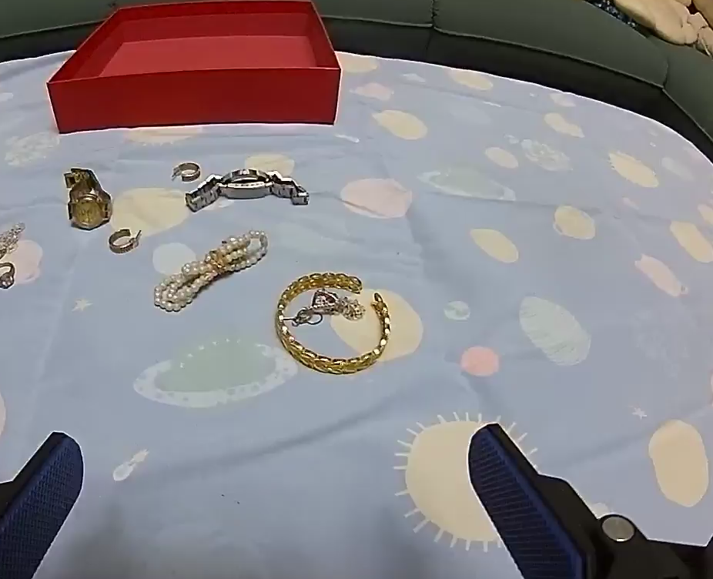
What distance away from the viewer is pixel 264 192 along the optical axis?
30.0 centimetres

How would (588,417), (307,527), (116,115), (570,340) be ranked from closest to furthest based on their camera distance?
(307,527)
(588,417)
(570,340)
(116,115)

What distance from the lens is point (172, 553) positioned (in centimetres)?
15.0

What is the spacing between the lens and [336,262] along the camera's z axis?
269 mm

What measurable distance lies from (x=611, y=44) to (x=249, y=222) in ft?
3.771

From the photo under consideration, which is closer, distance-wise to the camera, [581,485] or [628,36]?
[581,485]

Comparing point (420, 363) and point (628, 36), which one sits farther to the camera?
point (628, 36)

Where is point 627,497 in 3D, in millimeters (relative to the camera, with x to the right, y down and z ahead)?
(139, 99, 191)

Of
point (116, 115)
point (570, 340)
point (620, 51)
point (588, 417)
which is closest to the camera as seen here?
point (588, 417)

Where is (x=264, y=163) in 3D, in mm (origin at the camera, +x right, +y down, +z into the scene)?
(-64, -90, 325)

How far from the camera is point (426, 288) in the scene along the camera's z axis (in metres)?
0.264

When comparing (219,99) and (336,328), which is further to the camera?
(219,99)

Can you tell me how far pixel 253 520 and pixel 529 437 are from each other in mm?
130

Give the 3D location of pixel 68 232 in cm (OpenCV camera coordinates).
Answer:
(-17.8, -3.6, 25.5)

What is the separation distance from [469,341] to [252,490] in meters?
0.132

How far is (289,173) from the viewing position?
12.63 inches

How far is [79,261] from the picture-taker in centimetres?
24.2

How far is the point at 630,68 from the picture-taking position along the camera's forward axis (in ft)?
3.199

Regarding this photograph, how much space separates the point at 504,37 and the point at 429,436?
3.321 feet

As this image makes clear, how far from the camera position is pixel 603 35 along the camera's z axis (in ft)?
3.146

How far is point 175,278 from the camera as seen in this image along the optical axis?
24.2cm

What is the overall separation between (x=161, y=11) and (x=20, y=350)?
0.462 metres
